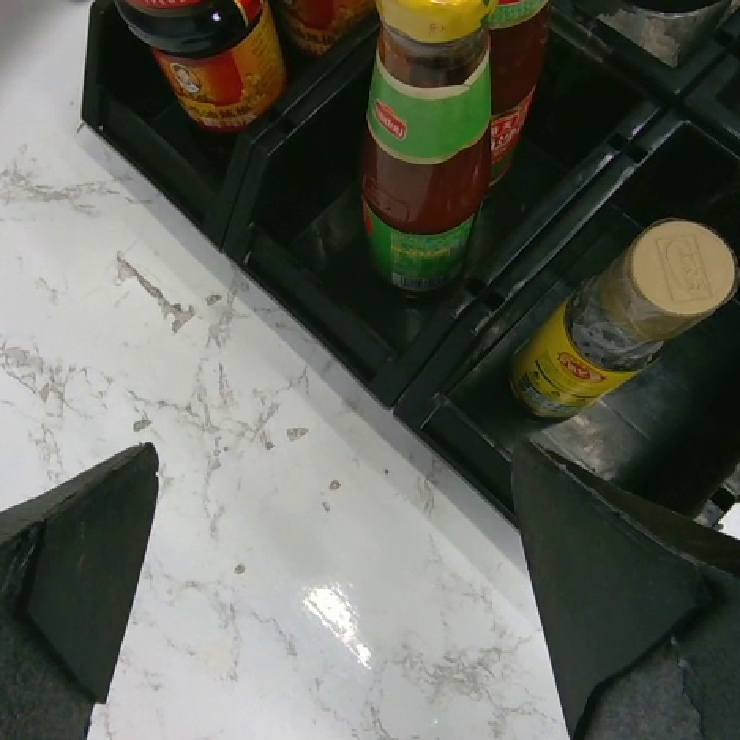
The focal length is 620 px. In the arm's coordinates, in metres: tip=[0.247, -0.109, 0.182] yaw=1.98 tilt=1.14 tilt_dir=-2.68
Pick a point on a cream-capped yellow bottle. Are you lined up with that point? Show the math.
Cream-capped yellow bottle: pixel (674, 276)
Where the gripper would land if lowered straight down: (381, 503)
Offset right in the picture ≈ 0.092 m
Offset up in the picture ≈ 0.049 m
Picture right, in the arm's axes = (cos(yaw), sin(yaw)) = (cos(1.98), sin(1.98)) = (-0.398, 0.917)
Picture up, in the arm's axes = (-sin(yaw), cos(yaw)) = (-0.917, -0.398)
Move = offset right · picture right + offset up · picture up = 0.092 · (-0.398, 0.917) + 0.049 · (-0.917, -0.398) = (-0.082, 0.065) m
Target = tip + move = (0.247, -0.109) + (-0.082, 0.065) = (0.165, -0.044) m
Length of the move = √((-0.082)² + 0.065²) = 0.105 m
Lined up (within 0.02 m)? 0.105 ≥ 0.02, so no
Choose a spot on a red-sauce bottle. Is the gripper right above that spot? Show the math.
Red-sauce bottle: pixel (524, 51)
Where the gripper would land if lowered straight down: (381, 503)
Offset right in the picture ≈ 0.068 m
Offset up in the picture ≈ 0.161 m
Picture right, in the arm's axes = (cos(yaw), sin(yaw)) = (cos(1.98), sin(1.98)) = (-0.398, 0.917)
Picture up, in the arm's axes = (-sin(yaw), cos(yaw)) = (-0.917, -0.398)
Move = offset right · picture right + offset up · picture up = 0.068 · (-0.398, 0.917) + 0.161 · (-0.917, -0.398) = (-0.175, -0.002) m
Target = tip + move = (0.247, -0.109) + (-0.175, -0.002) = (0.072, -0.111) m
Length of the move = √((-0.175)² + (-0.002)²) = 0.175 m
Lined up (within 0.02 m)? 0.175 ≥ 0.02, so no
